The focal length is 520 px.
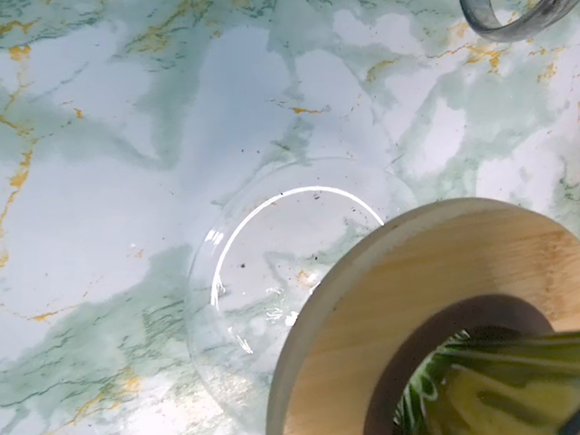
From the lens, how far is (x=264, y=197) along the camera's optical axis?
228mm

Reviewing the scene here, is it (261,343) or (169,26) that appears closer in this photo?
(169,26)

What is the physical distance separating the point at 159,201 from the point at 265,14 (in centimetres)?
8.1

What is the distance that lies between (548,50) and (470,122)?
5.6cm

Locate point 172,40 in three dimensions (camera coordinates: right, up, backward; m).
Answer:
(-0.042, 0.062, -0.205)

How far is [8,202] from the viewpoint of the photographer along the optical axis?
0.662ft

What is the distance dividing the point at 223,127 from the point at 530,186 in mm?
165

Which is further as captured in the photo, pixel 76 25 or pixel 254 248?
pixel 254 248

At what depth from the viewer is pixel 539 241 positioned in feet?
0.404

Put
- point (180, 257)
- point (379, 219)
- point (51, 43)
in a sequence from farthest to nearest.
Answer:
point (379, 219)
point (180, 257)
point (51, 43)

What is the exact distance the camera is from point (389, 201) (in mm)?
246

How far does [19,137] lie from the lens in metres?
0.198

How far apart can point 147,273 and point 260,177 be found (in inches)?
2.30

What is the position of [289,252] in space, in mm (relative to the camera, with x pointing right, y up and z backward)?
(2, -14, -237)

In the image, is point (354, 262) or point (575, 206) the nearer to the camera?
point (354, 262)

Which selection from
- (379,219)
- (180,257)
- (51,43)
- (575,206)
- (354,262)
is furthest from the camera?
(575,206)

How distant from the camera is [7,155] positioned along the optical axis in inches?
7.81

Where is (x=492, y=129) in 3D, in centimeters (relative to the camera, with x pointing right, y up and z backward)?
(10.4, 4.2, -25.5)

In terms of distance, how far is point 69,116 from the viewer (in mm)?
201

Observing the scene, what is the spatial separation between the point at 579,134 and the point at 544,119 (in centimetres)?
2.8

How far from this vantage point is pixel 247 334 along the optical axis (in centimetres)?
23.9

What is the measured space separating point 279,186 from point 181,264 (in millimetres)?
51

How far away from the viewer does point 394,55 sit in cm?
23.2
